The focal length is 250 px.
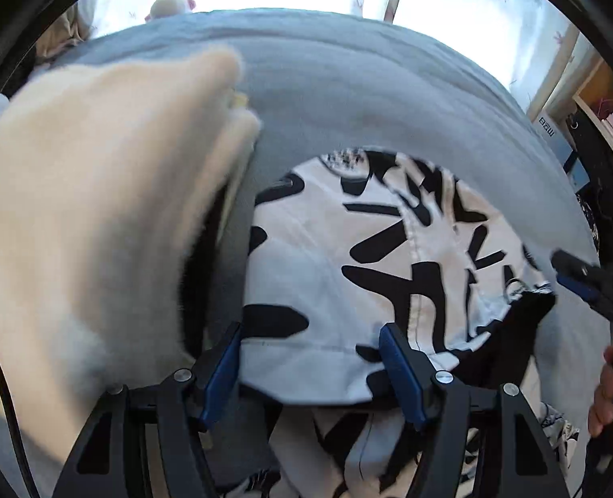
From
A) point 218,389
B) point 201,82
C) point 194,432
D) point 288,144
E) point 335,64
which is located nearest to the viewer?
point 194,432

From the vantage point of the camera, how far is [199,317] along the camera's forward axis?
14.1cm

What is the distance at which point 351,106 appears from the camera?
242mm

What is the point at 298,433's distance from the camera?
118 mm

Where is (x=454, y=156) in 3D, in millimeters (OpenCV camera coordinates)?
(174, -113, 243)

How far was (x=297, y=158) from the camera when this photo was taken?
200mm

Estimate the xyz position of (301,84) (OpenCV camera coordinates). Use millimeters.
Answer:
(-6, -196, 249)

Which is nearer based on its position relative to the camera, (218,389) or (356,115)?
(218,389)

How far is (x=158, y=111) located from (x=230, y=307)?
12.1 cm

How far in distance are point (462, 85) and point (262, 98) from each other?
1.451 feet

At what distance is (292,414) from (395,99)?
349mm

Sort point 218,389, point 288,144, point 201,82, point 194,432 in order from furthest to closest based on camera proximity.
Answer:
point 288,144, point 201,82, point 218,389, point 194,432

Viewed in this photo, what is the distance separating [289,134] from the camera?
210 mm

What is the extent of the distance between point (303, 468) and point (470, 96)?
60.0cm

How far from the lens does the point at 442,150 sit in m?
0.242

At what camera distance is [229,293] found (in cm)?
15.0

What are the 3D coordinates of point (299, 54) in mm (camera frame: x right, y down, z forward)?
(-10, -292, 287)

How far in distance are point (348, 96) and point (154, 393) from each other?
31.1 cm

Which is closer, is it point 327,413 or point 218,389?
point 218,389

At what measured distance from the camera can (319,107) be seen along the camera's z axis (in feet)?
0.766

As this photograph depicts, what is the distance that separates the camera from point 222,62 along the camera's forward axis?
11.9 cm

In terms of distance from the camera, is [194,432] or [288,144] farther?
[288,144]
